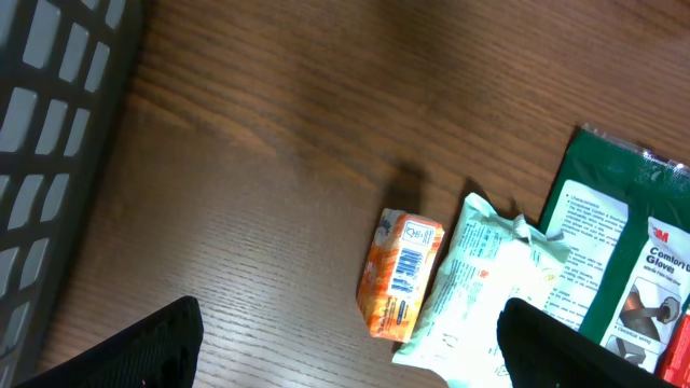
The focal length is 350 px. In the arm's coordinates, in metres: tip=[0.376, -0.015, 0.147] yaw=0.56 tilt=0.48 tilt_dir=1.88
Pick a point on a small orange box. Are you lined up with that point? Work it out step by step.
Small orange box: at (408, 236)
Where the gripper would land: (318, 241)
Error right in the image ≈ 0.049 m
Error up in the image ≈ 0.009 m
Image right, in the arm's axes = (cos(yaw), sin(yaw)) = (cos(0.56), sin(0.56)) = (0.847, 0.531)
Image up, in the arm's axes = (-sin(yaw), cos(yaw)) = (-0.531, 0.847)
Move = error right × image right + error up × image up = 0.049 × (0.847, 0.531) + 0.009 × (-0.531, 0.847) = (0.037, 0.034) m
New position = tip + move = (0.376, -0.015) + (0.037, 0.034) = (0.413, 0.019) m
Length of the move = √(0.037² + 0.034²) = 0.050 m
Lined up (within 0.02 m)? 0.050 ≥ 0.02, so no
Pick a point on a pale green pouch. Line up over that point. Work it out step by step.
Pale green pouch: at (501, 265)
Where the gripper would land: (318, 241)
Error right in the image ≈ 0.121 m
Error up in the image ≈ -0.014 m
Image right, in the arm's axes = (cos(yaw), sin(yaw)) = (cos(0.56), sin(0.56)) = (0.847, 0.531)
Image up, in the arm's axes = (-sin(yaw), cos(yaw)) = (-0.531, 0.847)
Move = error right × image right + error up × image up = 0.121 × (0.847, 0.531) + (-0.014) × (-0.531, 0.847) = (0.110, 0.052) m
New position = tip + move = (0.376, -0.015) + (0.110, 0.052) = (0.486, 0.037) m
Length of the move = √(0.110² + 0.052²) = 0.122 m
Lined up before moving (within 0.02 m)? 0.122 ≥ 0.02, so no
